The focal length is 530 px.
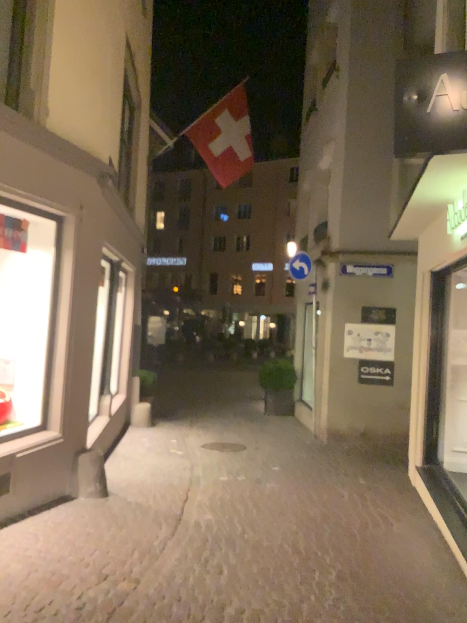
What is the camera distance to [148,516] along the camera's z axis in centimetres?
478

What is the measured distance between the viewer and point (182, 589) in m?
3.45

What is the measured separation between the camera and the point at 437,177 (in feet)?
12.4

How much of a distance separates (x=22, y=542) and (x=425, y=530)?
132 inches

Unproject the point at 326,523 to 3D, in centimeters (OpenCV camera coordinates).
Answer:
(84, 197, 473)

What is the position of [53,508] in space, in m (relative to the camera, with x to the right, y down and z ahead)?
(-1.60, 1.82, 4.69)

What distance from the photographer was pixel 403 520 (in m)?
4.83

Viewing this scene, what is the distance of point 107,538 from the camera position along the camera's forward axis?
13.8 feet

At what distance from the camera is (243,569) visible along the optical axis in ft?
12.3

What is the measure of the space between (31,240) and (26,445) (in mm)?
1766

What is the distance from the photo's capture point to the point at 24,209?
438cm

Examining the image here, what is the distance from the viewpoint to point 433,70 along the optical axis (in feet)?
6.31

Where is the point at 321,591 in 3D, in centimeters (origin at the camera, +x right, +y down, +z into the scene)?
(58, 189, 346)

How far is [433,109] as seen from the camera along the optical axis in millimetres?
1912
